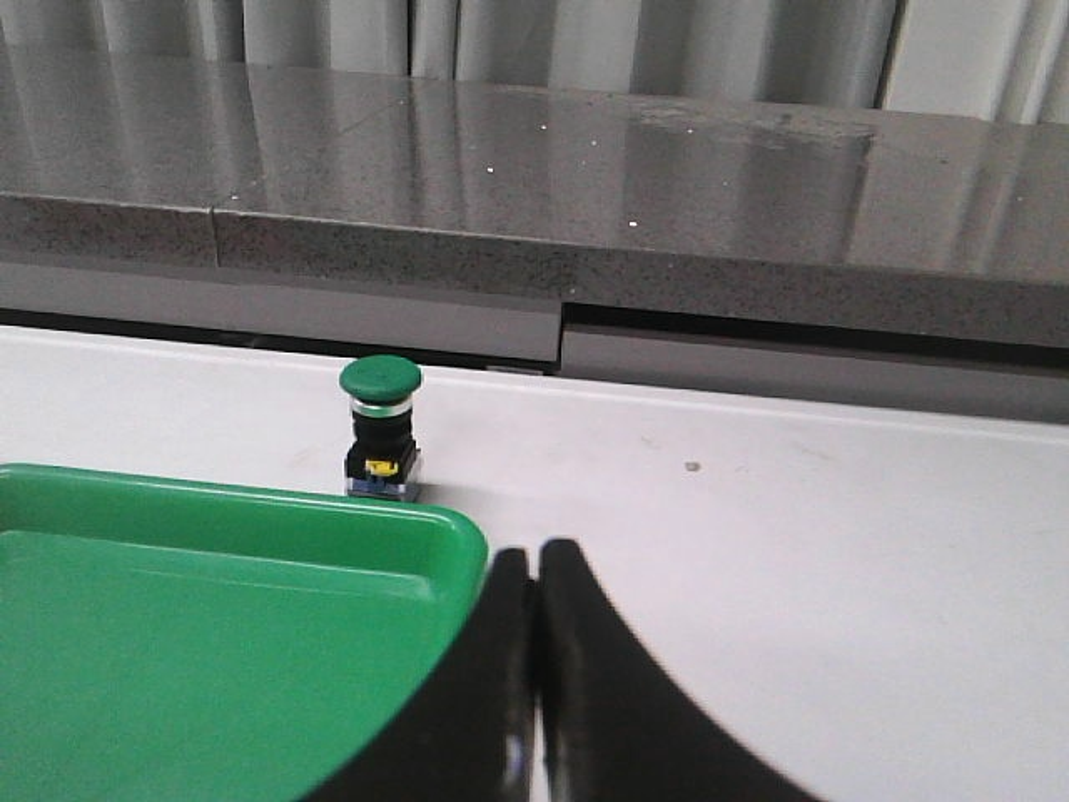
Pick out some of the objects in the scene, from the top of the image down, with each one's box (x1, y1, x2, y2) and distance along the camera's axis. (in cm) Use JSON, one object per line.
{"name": "black bottle with green cap", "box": [339, 354, 423, 501], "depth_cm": 39.0}
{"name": "green plastic tray", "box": [0, 464, 486, 802], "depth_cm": 33.4}

